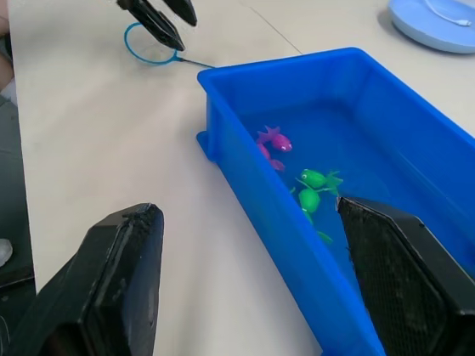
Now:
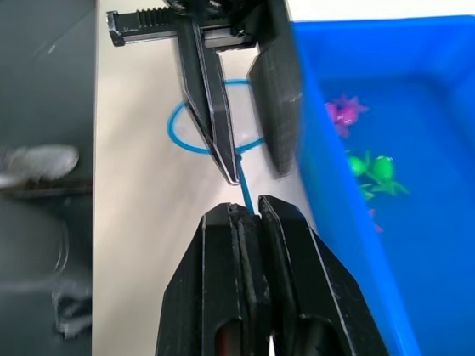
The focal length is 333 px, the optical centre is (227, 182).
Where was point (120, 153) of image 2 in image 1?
[58, 222]
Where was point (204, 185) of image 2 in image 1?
hidden
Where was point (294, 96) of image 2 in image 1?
moved
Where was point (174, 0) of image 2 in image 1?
moved
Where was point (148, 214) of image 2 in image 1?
hidden
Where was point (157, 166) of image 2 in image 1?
hidden
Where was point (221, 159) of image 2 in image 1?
moved
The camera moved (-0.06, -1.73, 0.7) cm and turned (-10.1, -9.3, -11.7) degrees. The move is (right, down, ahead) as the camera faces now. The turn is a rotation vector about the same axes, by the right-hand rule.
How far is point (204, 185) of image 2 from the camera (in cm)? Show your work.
In image 1: hidden, so can't triangulate
Estimated depth: about 30.3 cm
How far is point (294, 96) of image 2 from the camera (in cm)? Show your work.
In image 1: it moved, so can't triangulate
Estimated depth: about 12.5 cm
